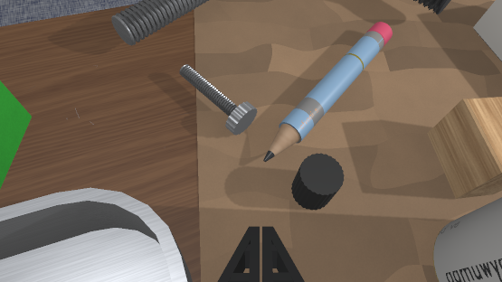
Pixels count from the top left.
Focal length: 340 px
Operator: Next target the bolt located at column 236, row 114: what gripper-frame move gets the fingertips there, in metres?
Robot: 0.013m left, then 0.024m up, then 0.069m forward
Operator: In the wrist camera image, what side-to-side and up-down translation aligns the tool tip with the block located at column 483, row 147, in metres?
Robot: 0.111m right, then 0.013m up
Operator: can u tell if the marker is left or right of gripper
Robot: Right
